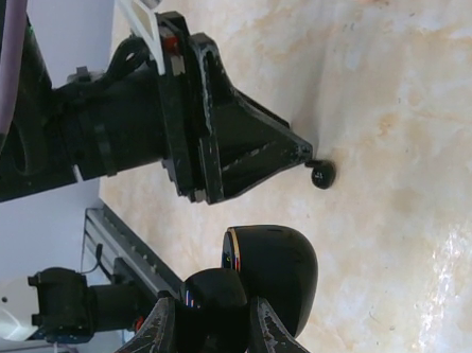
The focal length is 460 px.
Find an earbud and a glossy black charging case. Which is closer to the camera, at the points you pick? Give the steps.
Earbud: pixel (322, 175), depth ≈ 31.8 cm
Glossy black charging case: pixel (264, 271), depth ≈ 15.1 cm
Comparison: 15.1 < 31.8
Closer to the camera: glossy black charging case
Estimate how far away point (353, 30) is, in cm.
29.7
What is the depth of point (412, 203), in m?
0.263
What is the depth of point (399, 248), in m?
0.271
